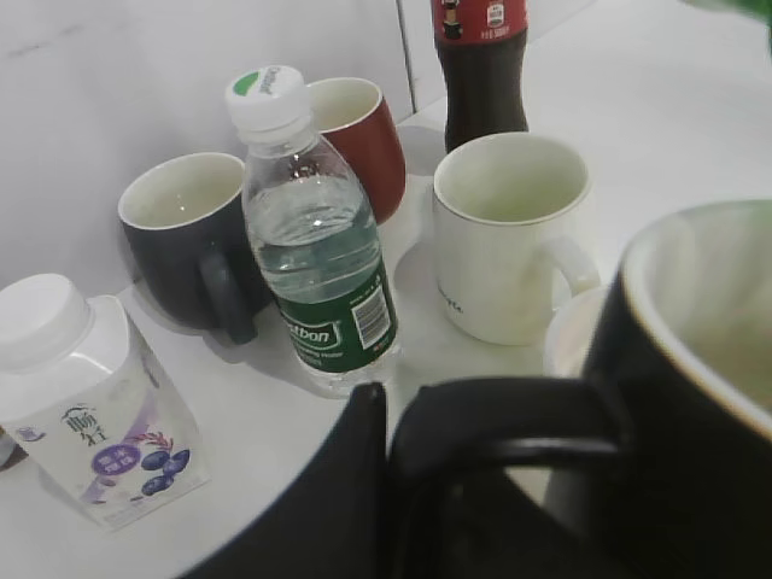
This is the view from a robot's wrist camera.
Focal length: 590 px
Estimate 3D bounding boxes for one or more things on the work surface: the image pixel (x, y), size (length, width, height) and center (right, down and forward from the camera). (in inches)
1. white mug: [509, 211]; [4.1, 3.1, 3.4]; [2.7, -0.8, 13.0] in

